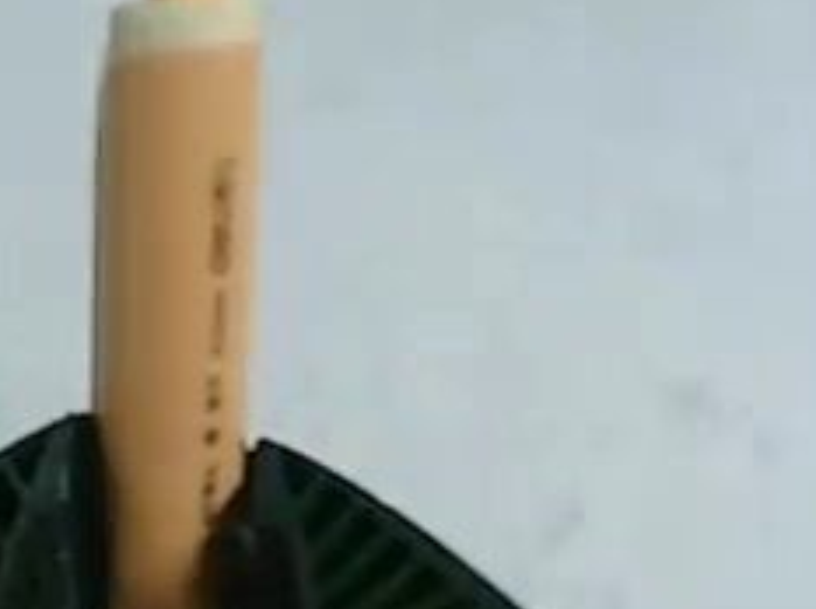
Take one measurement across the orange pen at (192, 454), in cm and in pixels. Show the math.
Actual size ≈ 1.2 cm
Edges: (103, 451), (243, 456)
Size in the image = √((243 - 103)² + (456 - 451)²) = 140 px
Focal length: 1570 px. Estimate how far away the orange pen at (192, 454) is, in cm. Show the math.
Distance from the camera = focal length · actual size / size in the image = 1570 · 1.2 / 140 = 13.5 cm
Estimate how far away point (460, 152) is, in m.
0.375
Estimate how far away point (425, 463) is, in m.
0.326
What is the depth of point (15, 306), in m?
0.332
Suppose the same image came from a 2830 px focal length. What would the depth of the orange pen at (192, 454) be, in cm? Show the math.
Distance from the camera = focal length · actual size / size in the image = 2830 · 1.2 / 140 = 24.3 cm
